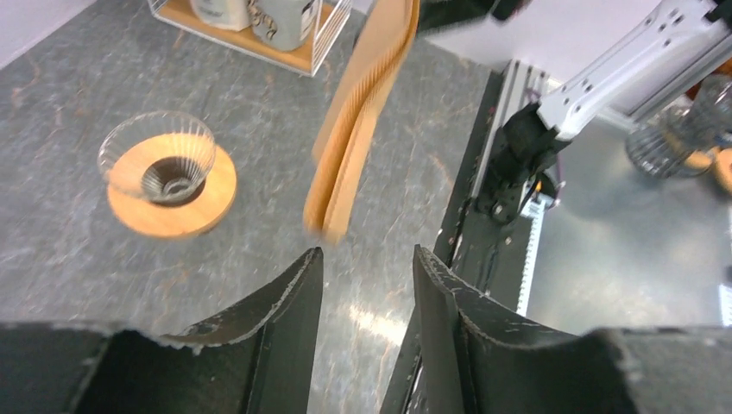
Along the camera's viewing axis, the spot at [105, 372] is 3.3 centimeters out.
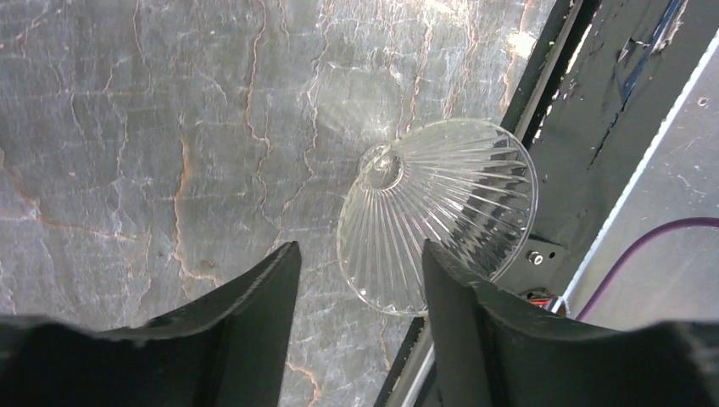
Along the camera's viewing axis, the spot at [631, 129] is 28.1 centimeters out.
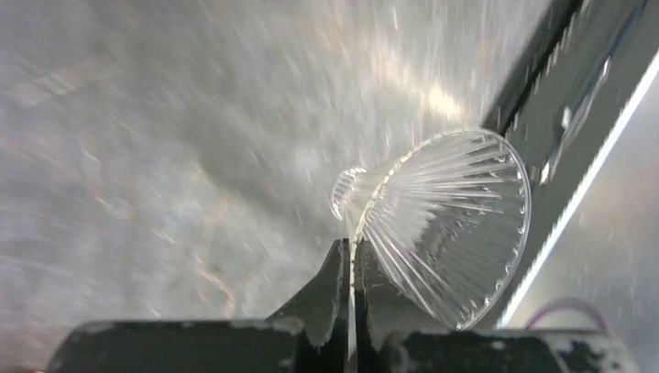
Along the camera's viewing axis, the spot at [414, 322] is 7.3 centimeters out.
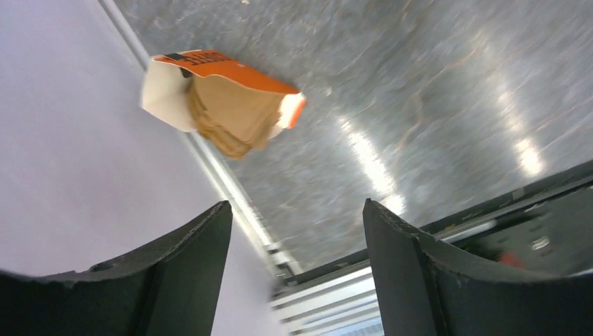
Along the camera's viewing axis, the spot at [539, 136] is 36.2 centimeters out.
